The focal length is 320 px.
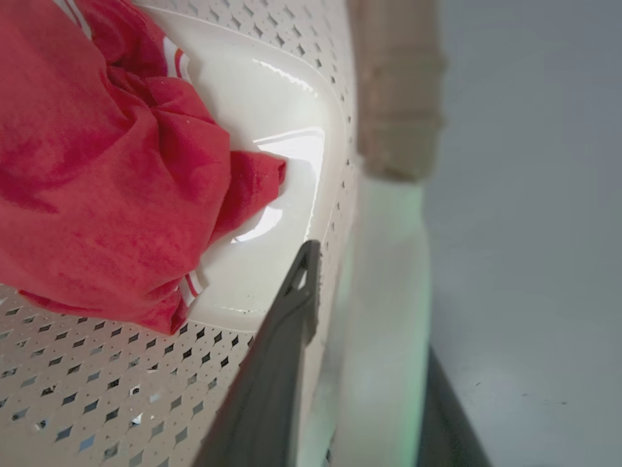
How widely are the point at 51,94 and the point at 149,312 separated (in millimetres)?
169

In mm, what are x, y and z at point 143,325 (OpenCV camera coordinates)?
(-145, 79, 286)

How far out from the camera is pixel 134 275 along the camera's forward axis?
9.40 inches

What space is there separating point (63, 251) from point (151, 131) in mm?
98

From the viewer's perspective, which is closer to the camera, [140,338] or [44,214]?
[44,214]

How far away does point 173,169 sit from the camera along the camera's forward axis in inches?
9.74

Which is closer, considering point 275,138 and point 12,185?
point 12,185

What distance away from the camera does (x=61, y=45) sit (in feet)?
0.642

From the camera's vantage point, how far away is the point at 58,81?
19.5 centimetres

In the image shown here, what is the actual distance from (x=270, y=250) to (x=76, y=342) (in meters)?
0.170

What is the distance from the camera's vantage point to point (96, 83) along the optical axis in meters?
0.210

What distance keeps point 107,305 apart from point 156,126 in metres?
0.136

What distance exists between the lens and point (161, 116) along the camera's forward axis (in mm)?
242

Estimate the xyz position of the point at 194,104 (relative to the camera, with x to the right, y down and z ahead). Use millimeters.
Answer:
(-90, -100, 251)

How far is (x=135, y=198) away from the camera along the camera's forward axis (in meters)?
0.223

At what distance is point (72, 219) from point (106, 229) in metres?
0.019

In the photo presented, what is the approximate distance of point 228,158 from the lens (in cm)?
25.4

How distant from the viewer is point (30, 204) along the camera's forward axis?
7.80 inches

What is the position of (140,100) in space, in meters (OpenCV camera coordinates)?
(-0.125, -0.098, 0.240)

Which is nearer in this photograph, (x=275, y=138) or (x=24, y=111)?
(x=24, y=111)

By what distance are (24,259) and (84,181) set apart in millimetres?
59
